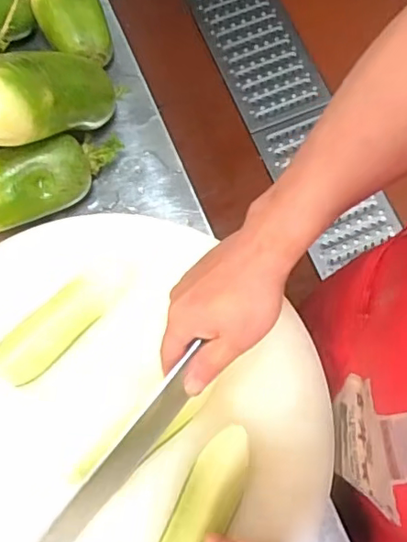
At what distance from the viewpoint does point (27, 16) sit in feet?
2.252

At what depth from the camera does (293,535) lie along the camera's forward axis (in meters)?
0.522

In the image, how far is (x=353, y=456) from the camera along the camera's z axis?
0.482 metres

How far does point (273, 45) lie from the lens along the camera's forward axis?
160.4 centimetres

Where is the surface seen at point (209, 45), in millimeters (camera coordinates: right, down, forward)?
(17, -644, 1636)

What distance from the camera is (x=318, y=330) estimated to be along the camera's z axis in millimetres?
659

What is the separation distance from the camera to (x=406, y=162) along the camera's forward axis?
0.377 m

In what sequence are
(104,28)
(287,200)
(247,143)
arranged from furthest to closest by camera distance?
(247,143) > (104,28) > (287,200)

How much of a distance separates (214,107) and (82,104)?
1.009 metres

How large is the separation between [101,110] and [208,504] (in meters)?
0.407

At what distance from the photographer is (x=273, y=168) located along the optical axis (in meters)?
1.511

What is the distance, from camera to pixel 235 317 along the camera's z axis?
420 millimetres

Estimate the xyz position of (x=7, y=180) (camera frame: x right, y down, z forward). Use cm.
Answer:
(-19.8, -9.2, 58.8)

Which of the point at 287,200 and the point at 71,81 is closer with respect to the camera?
the point at 287,200

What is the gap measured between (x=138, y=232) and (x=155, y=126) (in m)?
0.146

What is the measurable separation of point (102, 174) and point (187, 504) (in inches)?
14.29

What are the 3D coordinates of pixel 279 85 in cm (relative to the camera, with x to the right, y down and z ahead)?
(20.6, -50.6, 156.2)

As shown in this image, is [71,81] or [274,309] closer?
[274,309]

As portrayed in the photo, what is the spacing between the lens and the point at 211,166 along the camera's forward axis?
1.517 meters

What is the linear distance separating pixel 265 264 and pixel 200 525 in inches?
9.53

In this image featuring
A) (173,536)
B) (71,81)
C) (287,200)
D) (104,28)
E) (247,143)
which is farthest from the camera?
(247,143)

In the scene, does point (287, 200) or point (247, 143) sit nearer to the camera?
point (287, 200)

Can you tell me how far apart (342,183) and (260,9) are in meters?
1.415
